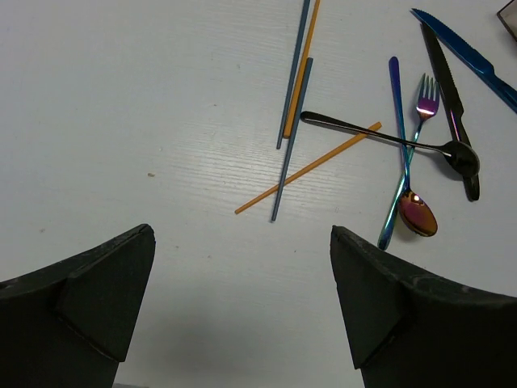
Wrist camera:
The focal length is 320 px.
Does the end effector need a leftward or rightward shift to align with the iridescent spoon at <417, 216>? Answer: Right
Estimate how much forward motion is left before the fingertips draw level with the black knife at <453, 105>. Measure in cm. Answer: Approximately 23.0 cm
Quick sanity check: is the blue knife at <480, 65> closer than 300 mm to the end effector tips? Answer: No
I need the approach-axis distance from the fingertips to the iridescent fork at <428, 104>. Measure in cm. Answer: Approximately 21.7 cm
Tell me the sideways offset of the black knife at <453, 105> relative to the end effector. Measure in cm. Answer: Right 23.5 cm
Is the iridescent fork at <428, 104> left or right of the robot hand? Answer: Right
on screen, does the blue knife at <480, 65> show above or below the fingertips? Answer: Above
